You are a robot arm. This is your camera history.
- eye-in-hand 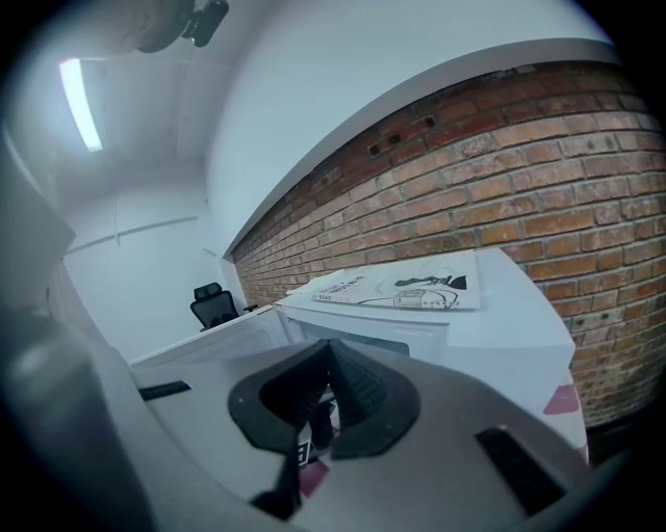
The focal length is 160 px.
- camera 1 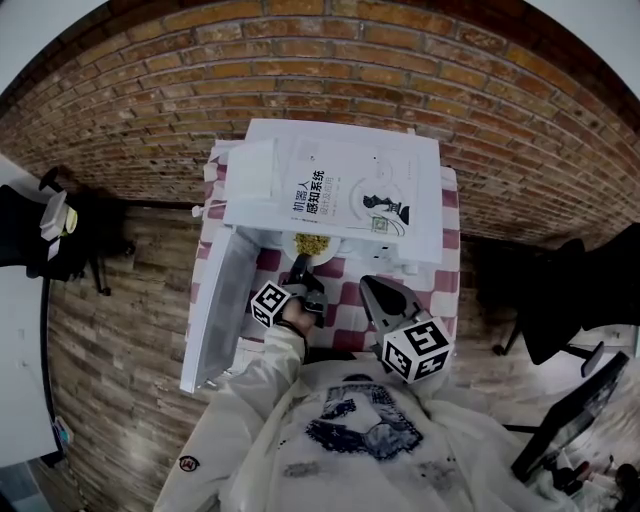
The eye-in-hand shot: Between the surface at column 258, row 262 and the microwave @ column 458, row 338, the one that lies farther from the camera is the surface at column 258, row 262.
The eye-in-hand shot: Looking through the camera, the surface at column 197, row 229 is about 184.4 centimetres away.
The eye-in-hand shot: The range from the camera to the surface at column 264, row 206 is 80.9 centimetres.
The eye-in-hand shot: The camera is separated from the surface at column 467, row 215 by 33.7 centimetres.
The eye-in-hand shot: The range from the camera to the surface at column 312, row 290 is 34.0 centimetres.
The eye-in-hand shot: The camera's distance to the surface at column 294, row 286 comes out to 100.2 centimetres.
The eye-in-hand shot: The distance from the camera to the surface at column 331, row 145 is 45.7 centimetres.
